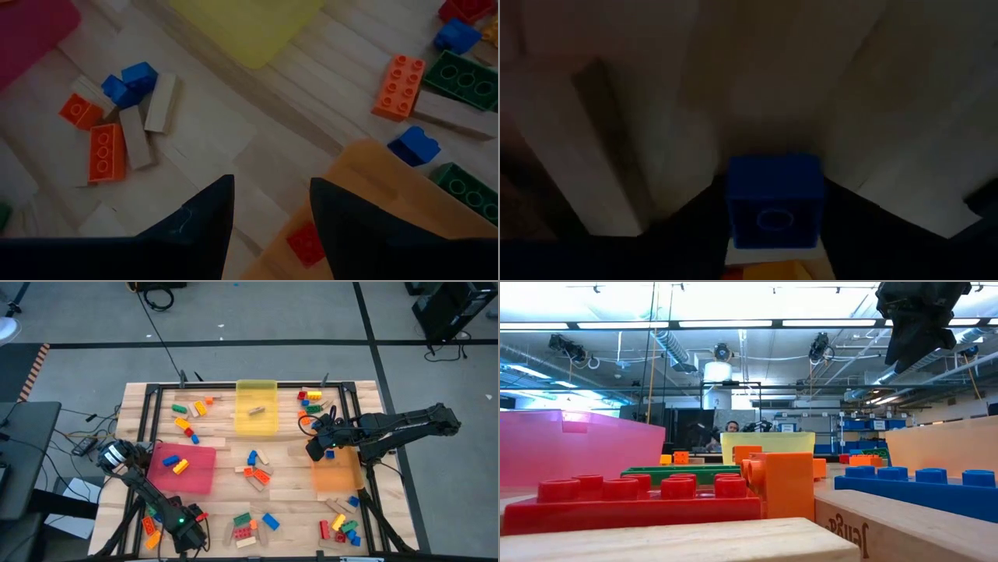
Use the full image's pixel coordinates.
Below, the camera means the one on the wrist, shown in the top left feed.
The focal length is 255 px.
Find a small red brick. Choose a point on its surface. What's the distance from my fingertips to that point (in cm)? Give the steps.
Where the fingertips would meet: at (276, 184), depth ≈ 10.9 cm
Small red brick: at (305, 242), depth ≈ 23.8 cm
Forward = object depth - fingertip depth = 23.8 - 10.9 = 12.9 cm
Right of the fingertips ≈ 4.0 cm
Down from the fingertips ≈ 7.7 cm
Straight-line distance = √(forward² + right² + down²) = √(12.9² + 4.0² + 7.7²) = 15.5 cm
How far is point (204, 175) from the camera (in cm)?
28.7
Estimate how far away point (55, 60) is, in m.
0.35
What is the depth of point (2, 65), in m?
0.34
